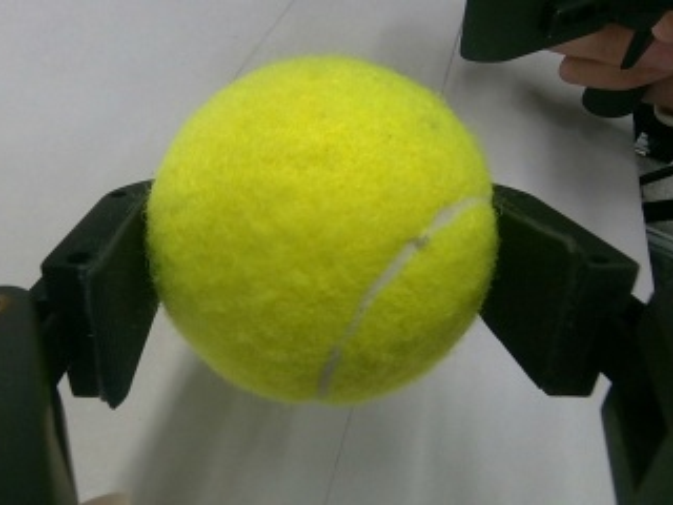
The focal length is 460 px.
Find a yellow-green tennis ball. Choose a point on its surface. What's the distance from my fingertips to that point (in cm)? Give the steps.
Where the fingertips would meet: at (303, 232), depth ≈ 10.8 cm
Yellow-green tennis ball: at (322, 240), depth ≈ 5.7 cm
Forward = object depth - fingertip depth = 5.7 - 10.8 = -5.1 cm
Right of the fingertips ≈ 0.0 cm
Down from the fingertips ≈ 0.3 cm
Distance = √(forward² + right² + down²) = √((-5.1)² + 0.0² + 0.3²) = 5.1 cm
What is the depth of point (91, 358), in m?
0.07
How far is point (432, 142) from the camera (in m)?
0.06
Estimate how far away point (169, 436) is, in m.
0.12
